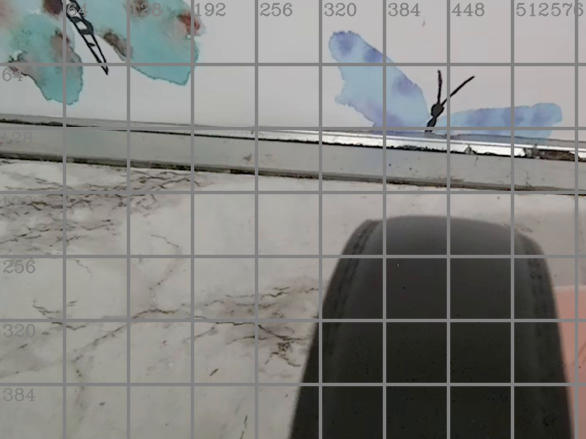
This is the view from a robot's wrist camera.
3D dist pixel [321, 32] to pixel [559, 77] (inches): 5.1
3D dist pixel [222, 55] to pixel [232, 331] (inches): 5.7
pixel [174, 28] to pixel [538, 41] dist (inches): 7.5
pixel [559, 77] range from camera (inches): 11.4
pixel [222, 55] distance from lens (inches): 12.8
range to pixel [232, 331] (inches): 10.7
